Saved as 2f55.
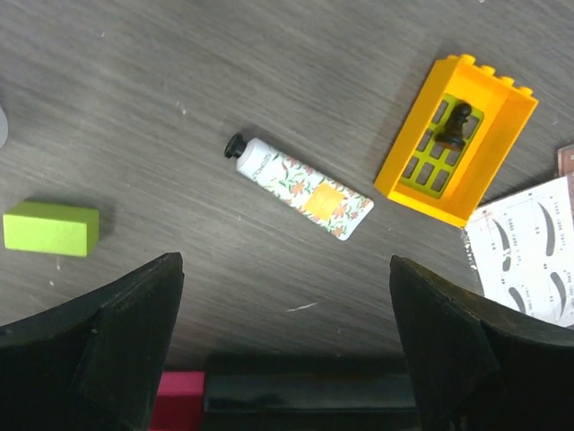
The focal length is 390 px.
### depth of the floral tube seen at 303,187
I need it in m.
0.269 m

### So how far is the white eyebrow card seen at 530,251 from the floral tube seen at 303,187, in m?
0.204 m

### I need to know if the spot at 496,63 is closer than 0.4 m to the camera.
yes

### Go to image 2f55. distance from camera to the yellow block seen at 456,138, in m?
0.265 m

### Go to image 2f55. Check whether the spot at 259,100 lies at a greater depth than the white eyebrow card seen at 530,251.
no

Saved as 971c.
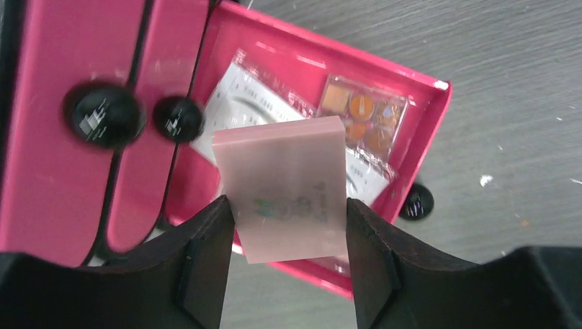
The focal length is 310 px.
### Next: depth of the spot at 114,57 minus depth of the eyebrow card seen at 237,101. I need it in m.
-0.108 m

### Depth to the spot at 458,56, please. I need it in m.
0.239 m

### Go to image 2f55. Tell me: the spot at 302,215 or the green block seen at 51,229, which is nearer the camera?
the green block seen at 51,229

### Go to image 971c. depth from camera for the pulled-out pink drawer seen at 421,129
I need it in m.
0.230 m

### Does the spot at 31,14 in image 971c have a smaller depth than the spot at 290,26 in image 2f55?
yes

